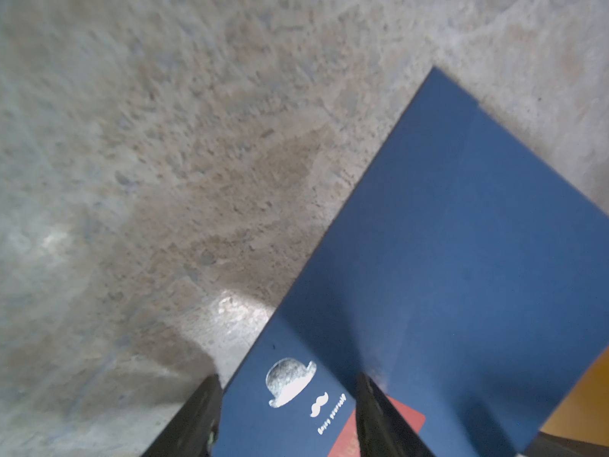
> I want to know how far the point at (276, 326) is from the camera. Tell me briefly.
Looks like 9.1 cm.
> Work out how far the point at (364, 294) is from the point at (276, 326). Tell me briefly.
The distance is about 3.5 cm.
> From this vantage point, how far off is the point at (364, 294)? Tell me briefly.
Maybe 9.8 cm.
